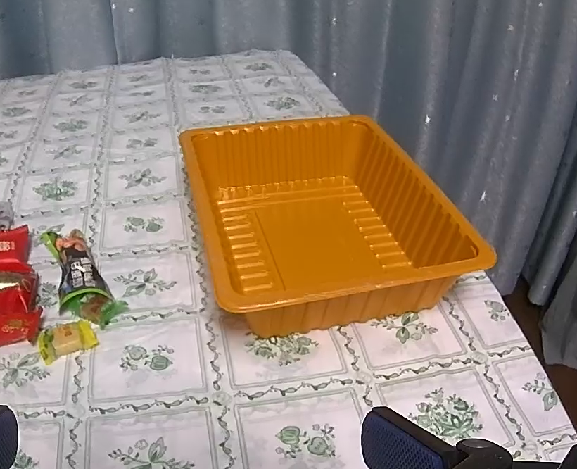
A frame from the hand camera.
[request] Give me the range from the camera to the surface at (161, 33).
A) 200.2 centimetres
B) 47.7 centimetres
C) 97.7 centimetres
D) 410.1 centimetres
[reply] C) 97.7 centimetres
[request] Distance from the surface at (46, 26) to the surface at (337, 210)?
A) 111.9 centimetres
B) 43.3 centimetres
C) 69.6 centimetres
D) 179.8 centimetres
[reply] C) 69.6 centimetres
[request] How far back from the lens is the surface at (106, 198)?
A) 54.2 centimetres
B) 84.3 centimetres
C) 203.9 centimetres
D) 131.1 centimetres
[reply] A) 54.2 centimetres
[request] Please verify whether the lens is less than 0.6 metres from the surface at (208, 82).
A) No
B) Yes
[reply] A) No
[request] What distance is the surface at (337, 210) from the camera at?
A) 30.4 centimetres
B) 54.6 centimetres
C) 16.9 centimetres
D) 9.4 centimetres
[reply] B) 54.6 centimetres
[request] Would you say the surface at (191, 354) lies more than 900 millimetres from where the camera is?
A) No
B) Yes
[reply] A) No
